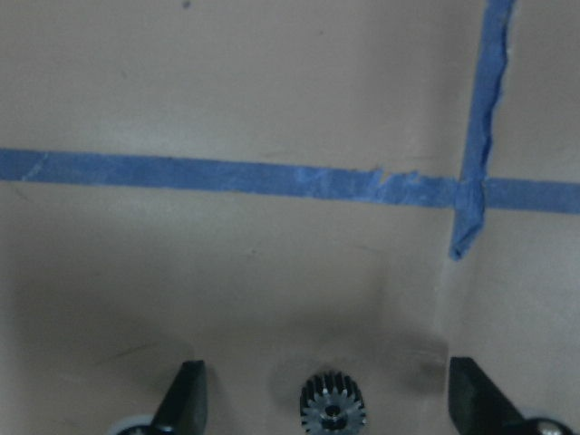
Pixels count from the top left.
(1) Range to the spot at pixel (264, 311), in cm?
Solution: 14.0
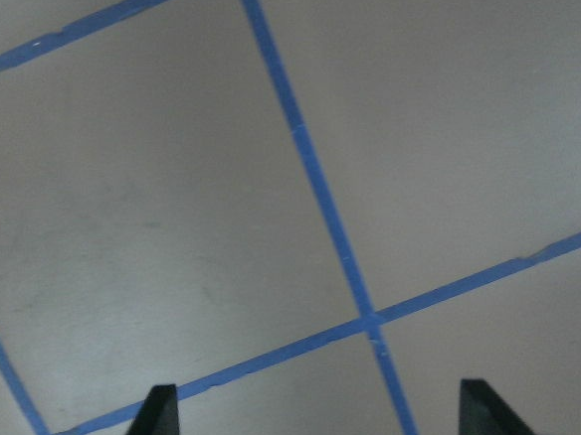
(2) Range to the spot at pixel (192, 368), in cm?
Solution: 31.1
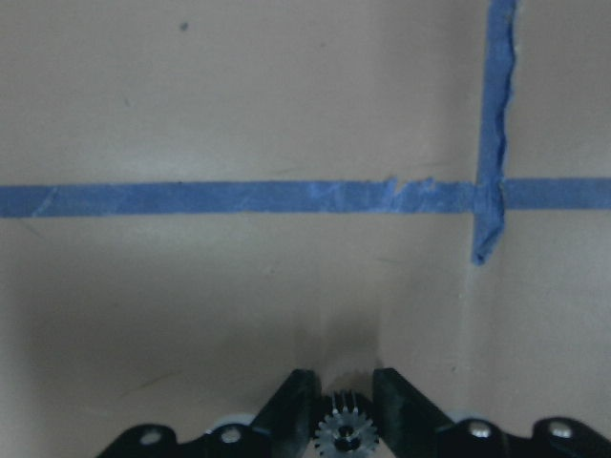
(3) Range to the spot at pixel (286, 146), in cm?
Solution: 13.5
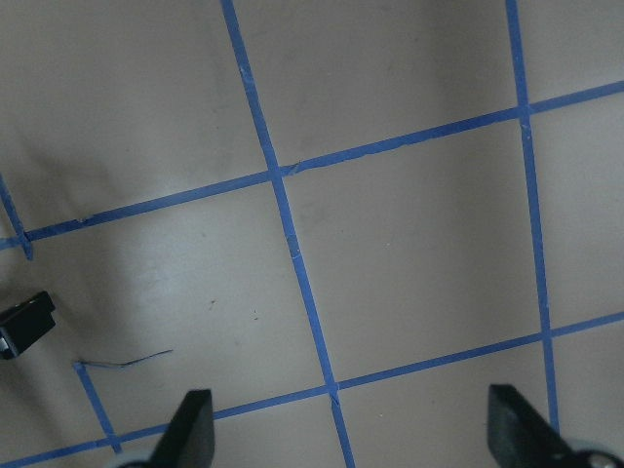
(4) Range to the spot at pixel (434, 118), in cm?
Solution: 41.7
